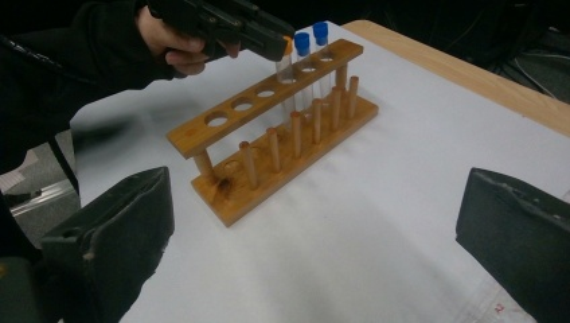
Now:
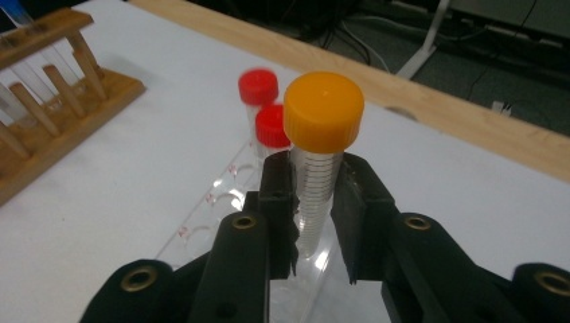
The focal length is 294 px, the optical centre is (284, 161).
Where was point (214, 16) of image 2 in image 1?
[424, 49]
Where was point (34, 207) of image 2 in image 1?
[300, 199]
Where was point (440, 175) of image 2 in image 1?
out of view
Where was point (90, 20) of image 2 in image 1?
[361, 52]
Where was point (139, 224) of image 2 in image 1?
[392, 240]
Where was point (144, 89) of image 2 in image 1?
[376, 114]
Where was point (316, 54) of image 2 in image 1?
[550, 104]
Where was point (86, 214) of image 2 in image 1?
[343, 218]
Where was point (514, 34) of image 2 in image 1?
out of view
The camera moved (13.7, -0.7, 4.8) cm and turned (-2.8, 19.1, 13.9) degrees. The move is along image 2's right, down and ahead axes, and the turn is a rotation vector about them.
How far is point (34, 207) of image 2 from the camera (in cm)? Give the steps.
In image 1: (300, 199)
Lens distortion: small
Corrected for the turn = (300, 199) rotated by (2.8, -19.1, -13.9) degrees = (208, 193)
Parallax in x = 208 - 34 = 174 px
Pixels from centre = 208 - 284 = -76 px
Depth = (focal length * move right - pixels from centre * move ahead) / parallax = (294 * 13.7 - (-76) * 4.8) / 174 = (4027.8 - (-364.8)) / 174 = 4392.6 / 174 = 25.2 cm
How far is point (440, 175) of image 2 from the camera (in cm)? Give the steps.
In image 1: out of view, so can't triangulate
Depth: about 26.9 cm
